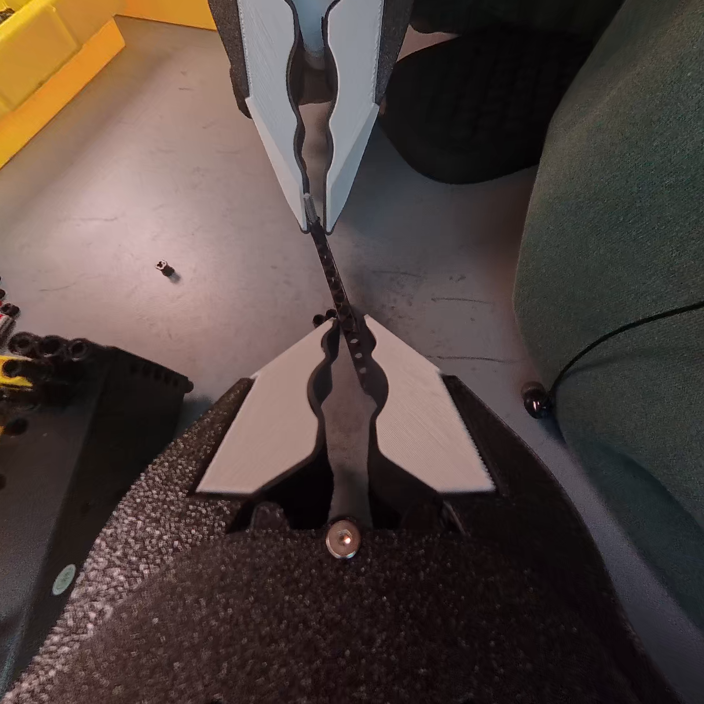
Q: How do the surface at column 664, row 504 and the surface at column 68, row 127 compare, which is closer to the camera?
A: the surface at column 664, row 504
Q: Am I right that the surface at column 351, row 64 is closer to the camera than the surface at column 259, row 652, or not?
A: no
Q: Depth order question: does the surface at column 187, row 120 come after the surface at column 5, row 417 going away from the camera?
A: yes
